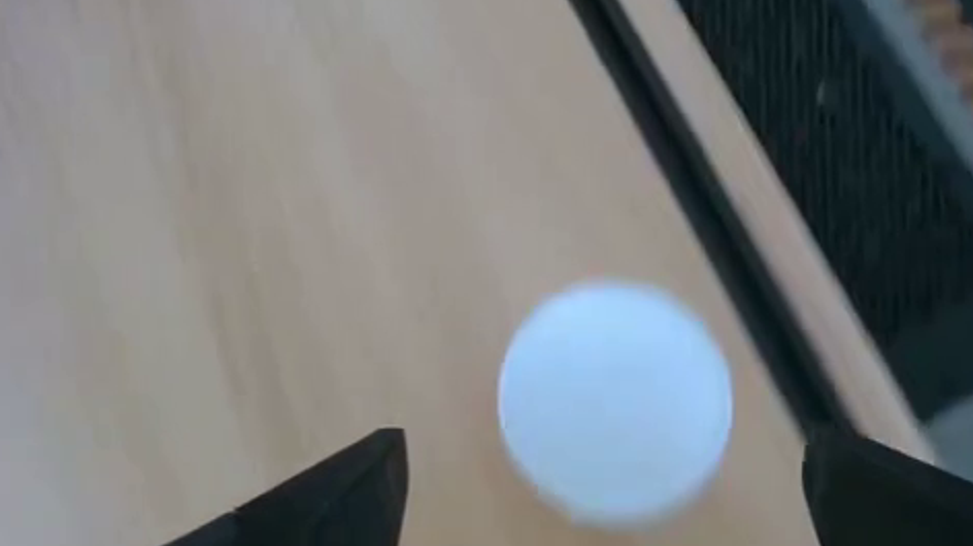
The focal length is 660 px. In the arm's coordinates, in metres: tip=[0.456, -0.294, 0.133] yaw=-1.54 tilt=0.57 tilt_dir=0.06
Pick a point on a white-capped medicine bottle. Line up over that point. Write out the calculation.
White-capped medicine bottle: at (615, 398)
Going straight down, the gripper lands at: (603, 456)
Gap right in the picture ≈ 0.002 m
Gap up in the picture ≈ 0.011 m
Picture right, in the arm's axes = (cos(yaw), sin(yaw)) = (cos(-1.54), sin(-1.54)) = (0.031, -1.000)
Picture up, in the arm's axes = (-sin(yaw), cos(yaw)) = (1.000, 0.031)
Move = gap right * picture right + gap up * picture up = 0.002 * (0.031, -1.000) + 0.011 * (1.000, 0.031) = (0.011, -0.002) m
Target = tip + move = (0.456, -0.294) + (0.011, -0.002) = (0.467, -0.296) m
Distance to move = sqrt(0.011^2 + (-0.002)^2) = 0.011 m
Lined up before moving (within 0.02 m)? 0.011 < 0.02, so yes
